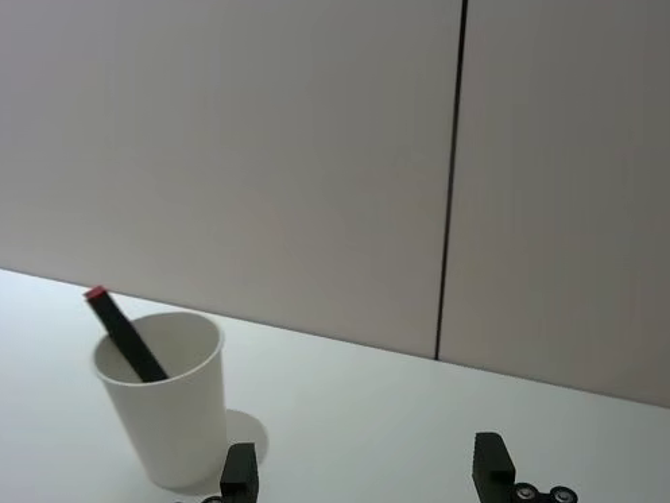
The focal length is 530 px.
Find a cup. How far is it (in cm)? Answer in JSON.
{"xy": [171, 418], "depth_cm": 34.6}
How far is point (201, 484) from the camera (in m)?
0.395
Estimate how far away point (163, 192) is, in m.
0.547
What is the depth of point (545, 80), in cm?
37.6
